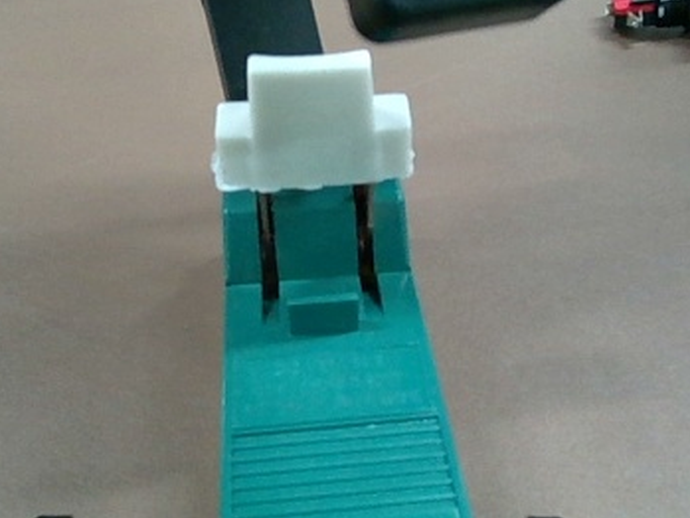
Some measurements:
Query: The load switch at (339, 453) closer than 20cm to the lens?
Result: yes
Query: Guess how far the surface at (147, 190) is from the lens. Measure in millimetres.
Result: roughly 263mm
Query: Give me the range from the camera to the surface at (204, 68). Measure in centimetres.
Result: roughly 33.7cm
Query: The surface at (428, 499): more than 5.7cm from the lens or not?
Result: yes
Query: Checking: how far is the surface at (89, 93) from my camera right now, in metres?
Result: roughly 0.321m
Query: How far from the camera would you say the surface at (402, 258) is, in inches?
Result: roughly 7.0in
